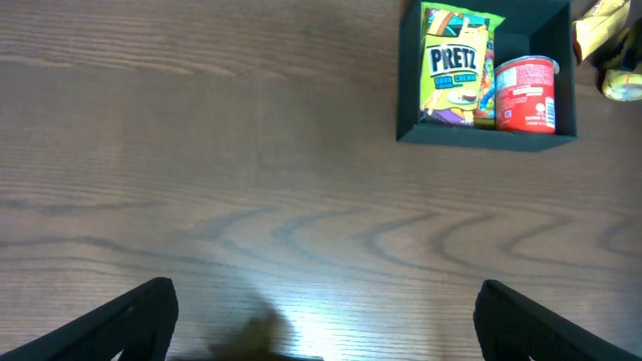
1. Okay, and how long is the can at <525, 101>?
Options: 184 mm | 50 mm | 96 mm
96 mm
